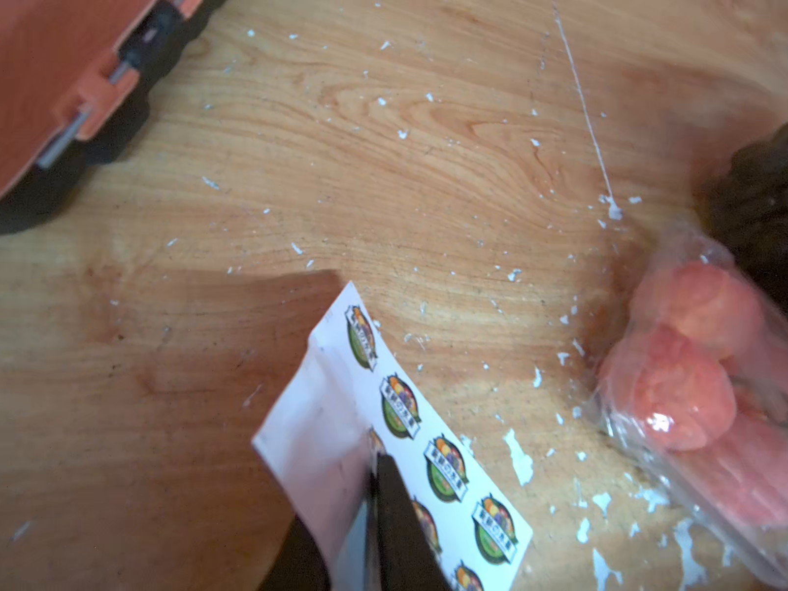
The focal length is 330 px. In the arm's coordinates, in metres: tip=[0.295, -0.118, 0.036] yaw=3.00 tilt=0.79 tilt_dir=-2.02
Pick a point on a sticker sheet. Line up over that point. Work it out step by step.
Sticker sheet: at (321, 476)
Where the gripper would land: (351, 473)
Error right in the image ≈ -0.013 m
Error up in the image ≈ 0.004 m
Image right, in the arm's axes = (cos(yaw), sin(yaw)) = (cos(3.00), sin(3.00)) = (-0.990, 0.141)
Image up, in the arm's axes = (-sin(yaw), cos(yaw)) = (-0.141, -0.990)
Move = error right * image right + error up * image up = -0.013 * (-0.990, 0.141) + 0.004 * (-0.141, -0.990) = (0.012, -0.006) m
Target = tip + move = (0.295, -0.118) + (0.012, -0.006) = (0.307, -0.124) m
Length of the move = sqrt(0.012^2 + (-0.006)^2) = 0.013 m
Already lined up (within 0.02 m)? 0.013 < 0.02, so yes
